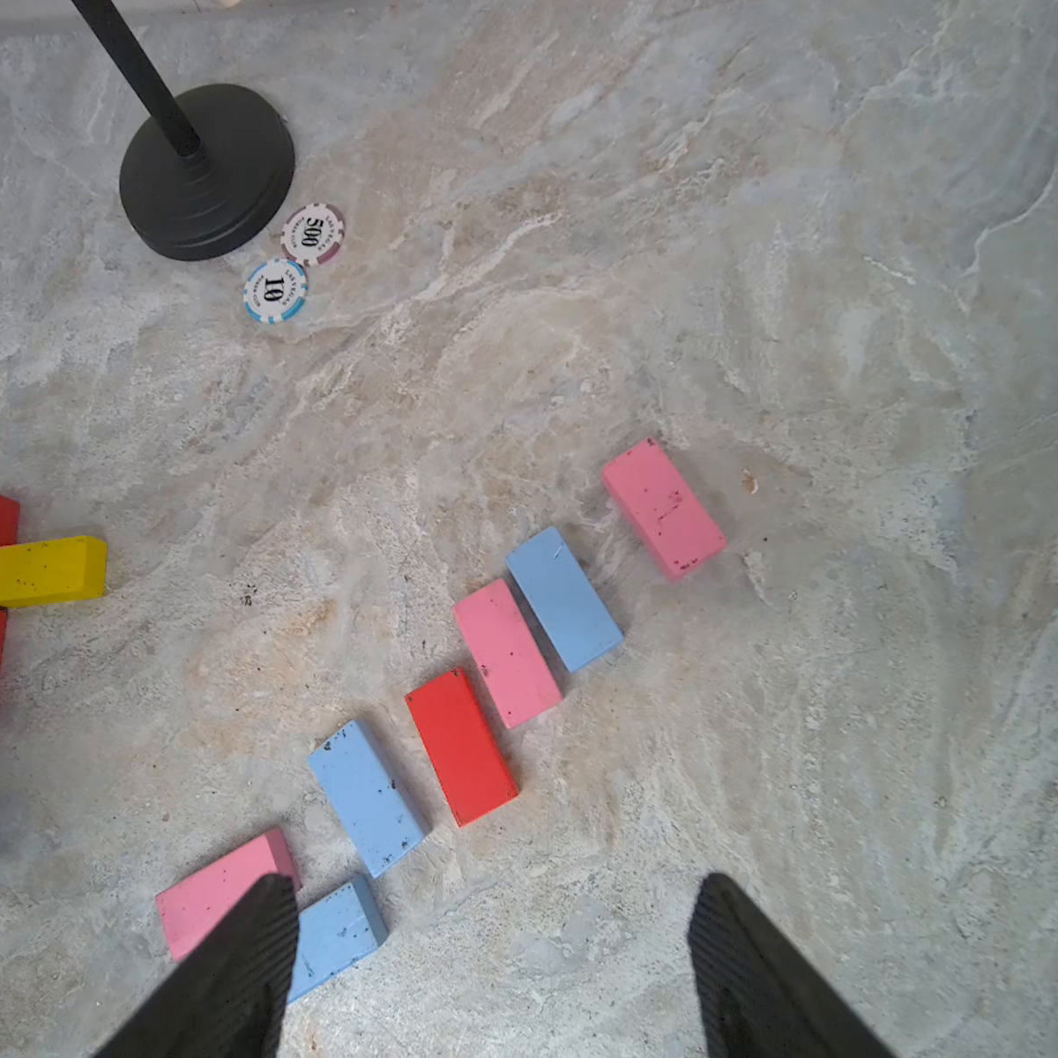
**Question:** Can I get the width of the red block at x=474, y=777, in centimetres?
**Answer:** 2.9 cm or so.

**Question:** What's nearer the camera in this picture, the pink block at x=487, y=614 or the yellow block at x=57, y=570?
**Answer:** Looks like the pink block.

